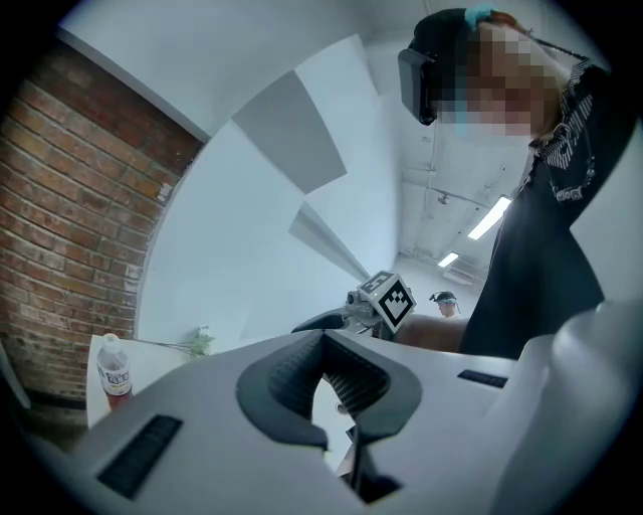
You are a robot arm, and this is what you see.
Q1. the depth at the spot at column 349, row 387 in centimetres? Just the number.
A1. 7.6

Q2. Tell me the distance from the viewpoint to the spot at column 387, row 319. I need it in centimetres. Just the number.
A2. 20.3

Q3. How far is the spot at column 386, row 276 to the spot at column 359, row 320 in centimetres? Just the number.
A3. 8.5

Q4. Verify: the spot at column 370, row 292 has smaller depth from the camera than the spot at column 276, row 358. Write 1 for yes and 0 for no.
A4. 0

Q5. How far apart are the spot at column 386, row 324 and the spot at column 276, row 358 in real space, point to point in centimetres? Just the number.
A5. 18.1

